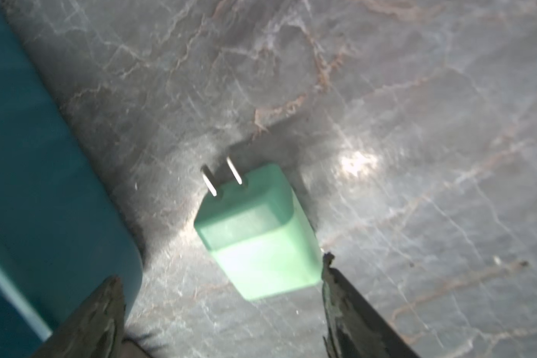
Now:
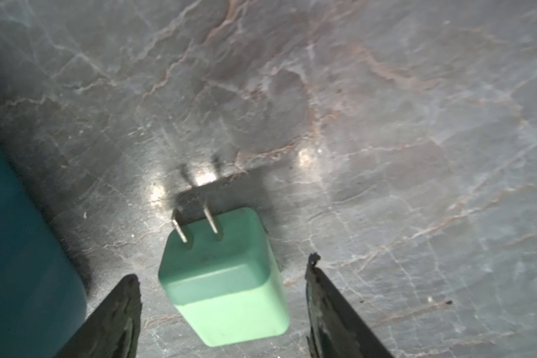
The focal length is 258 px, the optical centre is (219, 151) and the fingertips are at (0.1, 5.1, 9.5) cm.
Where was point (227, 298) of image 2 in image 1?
[255, 241]
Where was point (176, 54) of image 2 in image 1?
[193, 30]
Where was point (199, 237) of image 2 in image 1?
[227, 191]
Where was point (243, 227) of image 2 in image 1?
[265, 176]
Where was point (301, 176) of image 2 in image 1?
[318, 127]
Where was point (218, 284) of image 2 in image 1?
[244, 226]
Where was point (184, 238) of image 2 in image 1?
[214, 192]
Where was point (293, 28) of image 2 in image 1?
out of view
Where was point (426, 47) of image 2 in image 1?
out of view
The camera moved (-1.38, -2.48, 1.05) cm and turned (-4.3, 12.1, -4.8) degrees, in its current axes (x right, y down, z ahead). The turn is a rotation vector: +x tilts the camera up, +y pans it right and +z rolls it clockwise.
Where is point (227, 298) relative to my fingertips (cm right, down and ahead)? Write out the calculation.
Match in image 1: (255, 241)
Lens distortion: small
Corrected for the turn = (255, 241) rotated by (4.3, -12.1, 4.8) degrees = (193, 220)
Disparity in y = 220 - 298 = -78 px
Pixels from centre = 220 - 151 = 69 px
Depth = (focal length · move down - pixels from centre · move ahead) / disparity = (258 · (-2.48) - 69 · 1.05) / (-78) = (-639.84 - 72.45) / (-78) = -712.29 / (-78) = 9.1 cm
Right of the camera ≈ 0.3 cm
Down from the camera ≈ 4.9 cm
From the fingertips = (right, down, depth) - fingertips = (0.3, 4.9, 9.1) - (0.1, 5.1, 9.5) = (0.2, -0.2, -0.4) cm
Between the fingers? yes
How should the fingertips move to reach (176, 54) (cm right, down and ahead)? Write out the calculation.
Match in image 1: (193, 30)
Lens distortion: small
Corrected for the turn = (193, 30) rotated by (4.3, -12.1, 4.8) degrees = (146, -5)
Disparity in y = -5 - 54 = -59 px
Pixels from centre = -5 - 151 = -156 px
Depth = (focal length · move down - pixels from centre · move ahead) / disparity = (258 · (-2.48) - (-156) · 1.05) / (-59) = (-639.84 - (-163.8)) / (-59) = -476.04 / (-59) = 8.1 cm
Right of the camera ≈ -1.3 cm
Down from the camera ≈ -2.8 cm
From the fingertips = (right, down, depth) - fingertips = (-1.3, -2.8, 8.1) - (0.1, 5.1, 9.5) = (-1.4, -7.9, -1.4) cm
Between the fingers? no
